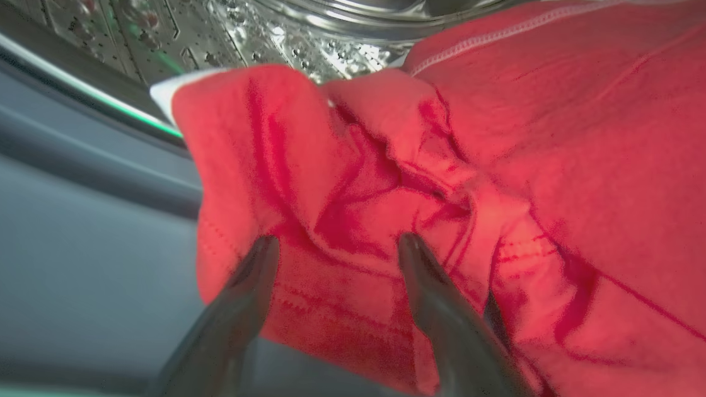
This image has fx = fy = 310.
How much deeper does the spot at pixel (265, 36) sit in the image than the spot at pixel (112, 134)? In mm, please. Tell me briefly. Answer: About 213mm further away.
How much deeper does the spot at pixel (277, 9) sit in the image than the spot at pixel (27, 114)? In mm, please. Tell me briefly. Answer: About 244mm further away.
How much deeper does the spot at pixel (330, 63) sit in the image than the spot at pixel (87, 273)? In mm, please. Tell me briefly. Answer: About 251mm further away.
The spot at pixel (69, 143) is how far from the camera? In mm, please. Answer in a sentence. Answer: That's 85mm.
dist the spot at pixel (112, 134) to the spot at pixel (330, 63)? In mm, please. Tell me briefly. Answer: Estimated: 269mm.
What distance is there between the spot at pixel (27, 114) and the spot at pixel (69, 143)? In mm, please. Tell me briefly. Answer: Estimated: 12mm.
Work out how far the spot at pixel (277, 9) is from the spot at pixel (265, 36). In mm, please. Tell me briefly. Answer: roughly 39mm
